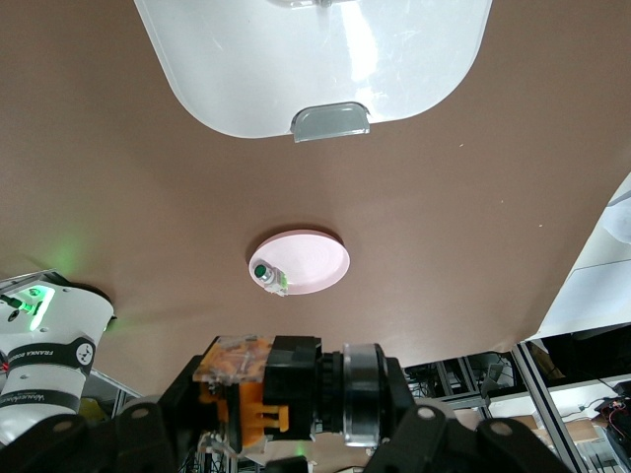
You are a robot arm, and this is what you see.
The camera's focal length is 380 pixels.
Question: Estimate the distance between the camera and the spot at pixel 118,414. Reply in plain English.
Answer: Maybe 4in.

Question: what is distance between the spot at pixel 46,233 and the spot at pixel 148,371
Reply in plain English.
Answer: It's about 22in.

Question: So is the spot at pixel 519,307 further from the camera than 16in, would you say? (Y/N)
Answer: Y.

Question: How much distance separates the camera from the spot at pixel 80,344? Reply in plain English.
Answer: Estimated at 26in.

